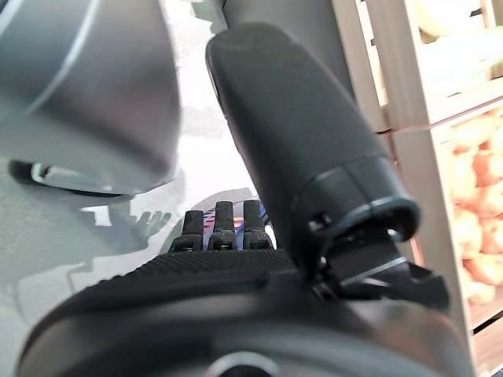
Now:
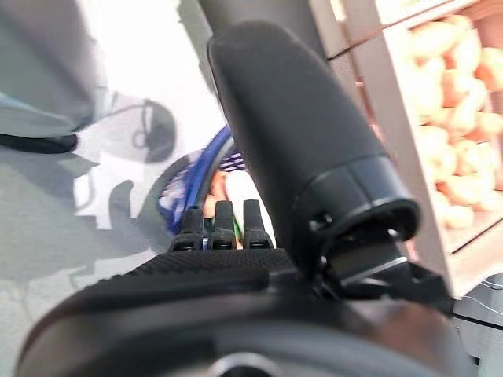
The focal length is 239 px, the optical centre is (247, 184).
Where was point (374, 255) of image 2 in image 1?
on the gripper
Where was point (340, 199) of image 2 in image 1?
on the gripper
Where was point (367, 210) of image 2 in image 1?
on the gripper
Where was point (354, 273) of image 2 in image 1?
on the gripper
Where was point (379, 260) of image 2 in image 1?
on the gripper
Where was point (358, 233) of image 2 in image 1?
on the gripper
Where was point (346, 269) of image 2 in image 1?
on the gripper
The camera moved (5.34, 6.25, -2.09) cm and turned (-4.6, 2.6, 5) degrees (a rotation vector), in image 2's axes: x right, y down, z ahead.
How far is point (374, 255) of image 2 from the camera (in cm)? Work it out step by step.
Match in image 1: it moves with the camera, so can't triangulate
Depth by eye ≈ 5.9 cm
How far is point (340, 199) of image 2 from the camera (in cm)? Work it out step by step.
Match in image 1: it moves with the camera, so can't triangulate
Depth by eye ≈ 5.5 cm
